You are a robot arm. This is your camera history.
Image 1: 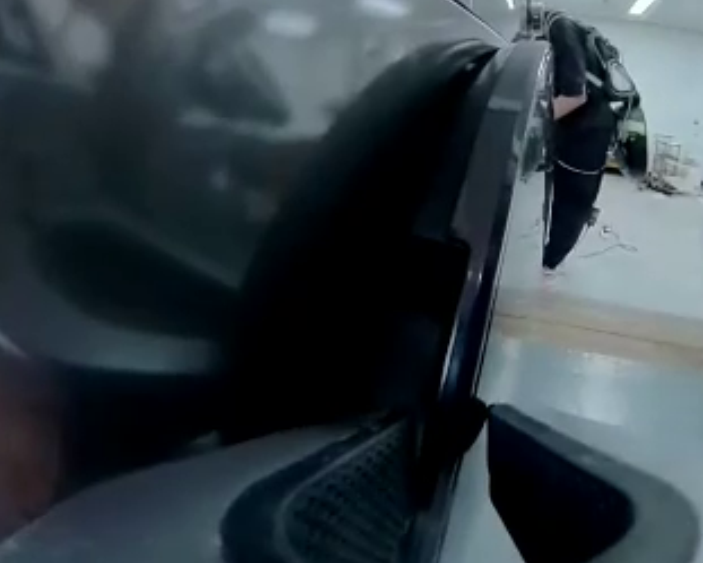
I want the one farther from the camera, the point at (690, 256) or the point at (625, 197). the point at (625, 197)
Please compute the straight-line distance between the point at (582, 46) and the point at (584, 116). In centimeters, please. ~32 cm
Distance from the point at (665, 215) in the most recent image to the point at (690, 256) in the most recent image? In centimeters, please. ~116 cm
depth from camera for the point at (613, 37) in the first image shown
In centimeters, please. ~342 cm
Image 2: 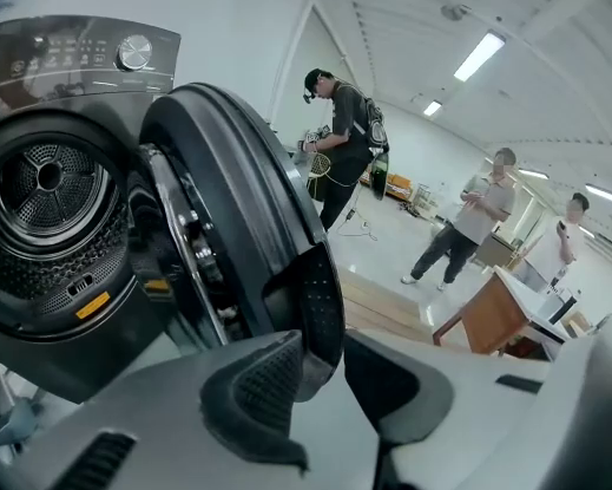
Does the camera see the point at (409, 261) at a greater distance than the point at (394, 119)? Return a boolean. false
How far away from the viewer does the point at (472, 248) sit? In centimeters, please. ~127 cm
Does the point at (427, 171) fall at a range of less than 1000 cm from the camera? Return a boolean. true
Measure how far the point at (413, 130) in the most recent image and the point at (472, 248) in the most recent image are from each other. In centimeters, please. ~463 cm
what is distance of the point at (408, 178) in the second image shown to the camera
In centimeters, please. ~473 cm
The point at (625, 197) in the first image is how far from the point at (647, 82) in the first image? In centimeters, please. ~252 cm
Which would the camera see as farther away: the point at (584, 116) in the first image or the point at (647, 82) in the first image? the point at (647, 82) in the first image
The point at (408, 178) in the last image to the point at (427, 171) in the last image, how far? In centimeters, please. ~62 cm
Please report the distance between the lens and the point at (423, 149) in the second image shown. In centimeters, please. ~416 cm
